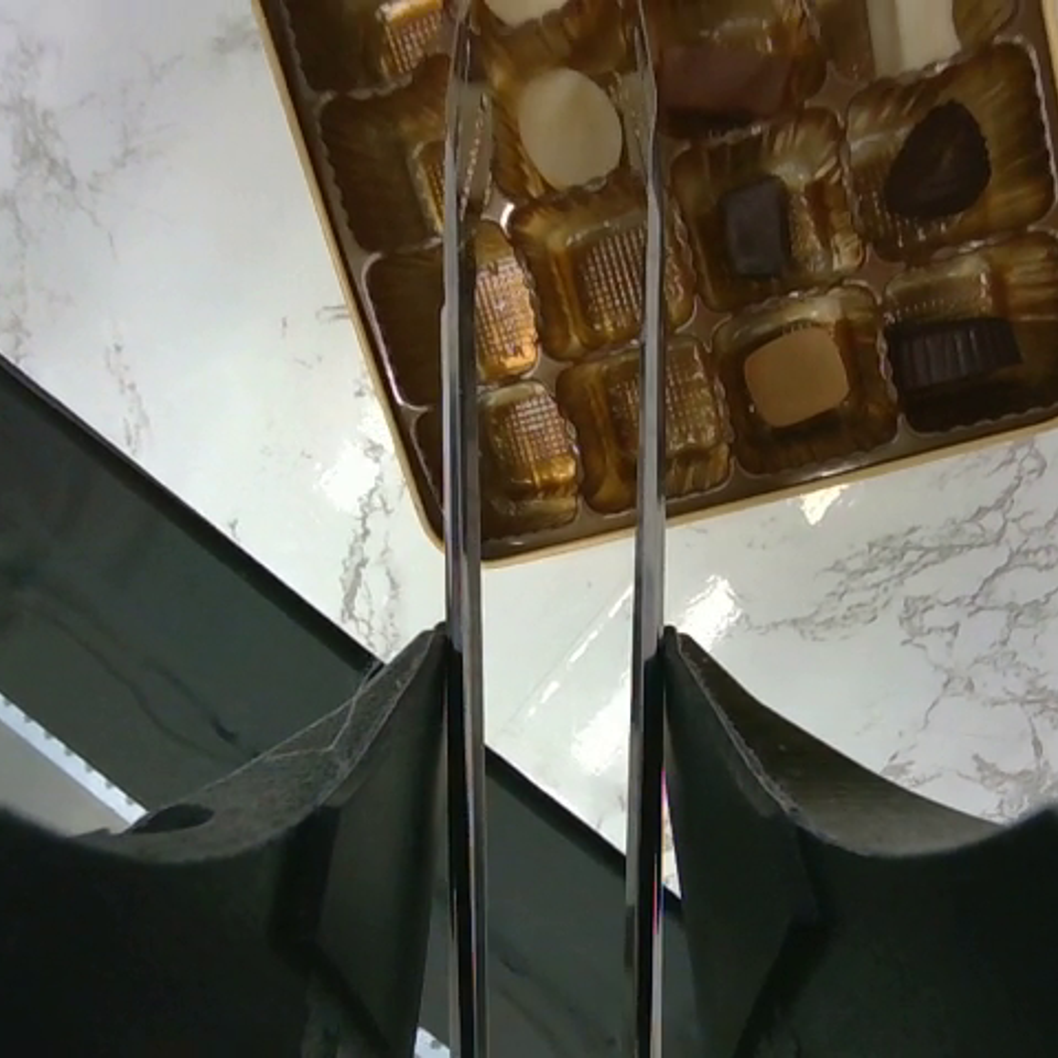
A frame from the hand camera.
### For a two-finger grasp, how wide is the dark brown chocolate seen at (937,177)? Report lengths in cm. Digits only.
2.4

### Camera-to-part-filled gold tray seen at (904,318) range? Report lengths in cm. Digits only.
24.3

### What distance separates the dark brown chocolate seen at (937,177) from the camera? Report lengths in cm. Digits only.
22.2

